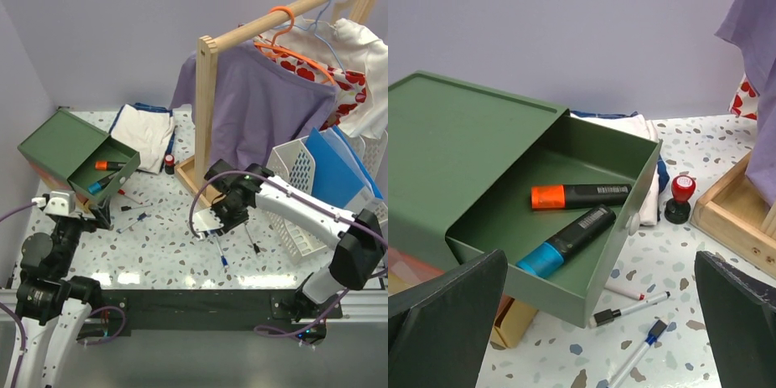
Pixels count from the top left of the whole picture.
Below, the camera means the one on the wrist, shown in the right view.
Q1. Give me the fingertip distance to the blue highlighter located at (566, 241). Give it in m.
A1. 0.148 m

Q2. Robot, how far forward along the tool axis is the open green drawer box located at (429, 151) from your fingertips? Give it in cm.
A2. 14.6 cm

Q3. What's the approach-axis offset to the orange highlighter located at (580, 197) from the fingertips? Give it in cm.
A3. 14.6 cm

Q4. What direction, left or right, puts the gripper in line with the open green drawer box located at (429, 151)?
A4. Left

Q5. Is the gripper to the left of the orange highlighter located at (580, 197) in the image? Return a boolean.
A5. False

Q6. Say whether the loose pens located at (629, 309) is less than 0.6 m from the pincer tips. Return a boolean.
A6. True

